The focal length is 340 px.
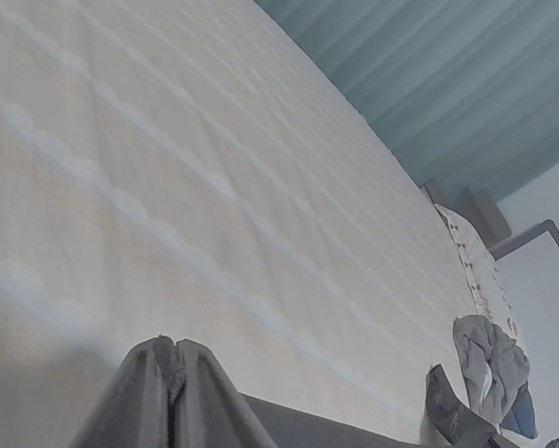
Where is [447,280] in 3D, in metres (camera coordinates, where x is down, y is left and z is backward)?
(0.153, -0.450, -0.902)

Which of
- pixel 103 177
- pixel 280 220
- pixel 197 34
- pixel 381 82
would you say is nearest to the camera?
pixel 103 177

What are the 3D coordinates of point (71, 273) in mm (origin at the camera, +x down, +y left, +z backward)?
(26, 94, -134)

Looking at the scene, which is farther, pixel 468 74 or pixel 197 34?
pixel 468 74

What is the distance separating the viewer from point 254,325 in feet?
0.738

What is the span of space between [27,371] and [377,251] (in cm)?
47.4

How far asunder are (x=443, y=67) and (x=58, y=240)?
1.677 metres

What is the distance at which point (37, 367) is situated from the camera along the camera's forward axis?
0.106m

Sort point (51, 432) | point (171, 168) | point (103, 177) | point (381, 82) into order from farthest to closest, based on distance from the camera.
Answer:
1. point (381, 82)
2. point (171, 168)
3. point (103, 177)
4. point (51, 432)

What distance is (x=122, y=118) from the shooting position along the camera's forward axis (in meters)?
0.208

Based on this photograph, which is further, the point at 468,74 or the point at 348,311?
the point at 468,74

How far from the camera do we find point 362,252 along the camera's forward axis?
0.457 meters

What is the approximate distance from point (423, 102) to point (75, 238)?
1676 mm

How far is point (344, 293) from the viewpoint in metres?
0.360

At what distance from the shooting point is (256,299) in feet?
0.784

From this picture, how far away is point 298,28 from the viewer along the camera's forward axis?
4.127 ft

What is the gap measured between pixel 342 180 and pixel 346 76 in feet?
3.429

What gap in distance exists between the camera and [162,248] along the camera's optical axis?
18.9 cm

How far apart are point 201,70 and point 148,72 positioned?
0.322 feet

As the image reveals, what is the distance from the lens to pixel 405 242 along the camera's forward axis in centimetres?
69.1

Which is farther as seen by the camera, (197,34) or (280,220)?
(197,34)

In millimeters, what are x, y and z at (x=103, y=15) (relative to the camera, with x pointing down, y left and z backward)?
(-201, 157, -250)

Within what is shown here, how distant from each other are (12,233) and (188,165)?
0.146 m
